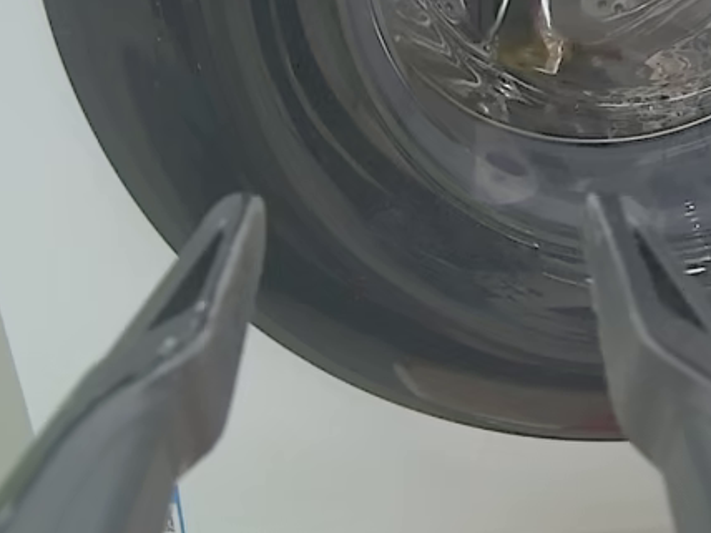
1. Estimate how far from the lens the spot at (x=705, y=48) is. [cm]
Roughly 36.0 cm from the viewpoint.
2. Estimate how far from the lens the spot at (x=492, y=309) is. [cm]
Roughly 38.6 cm from the viewpoint.
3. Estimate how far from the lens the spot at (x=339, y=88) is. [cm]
Roughly 33.6 cm from the viewpoint.
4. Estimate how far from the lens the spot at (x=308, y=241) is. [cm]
Roughly 36.0 cm from the viewpoint.
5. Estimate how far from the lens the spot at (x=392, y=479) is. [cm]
Roughly 50.7 cm from the viewpoint.
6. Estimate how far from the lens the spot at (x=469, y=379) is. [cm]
Roughly 39.8 cm from the viewpoint.
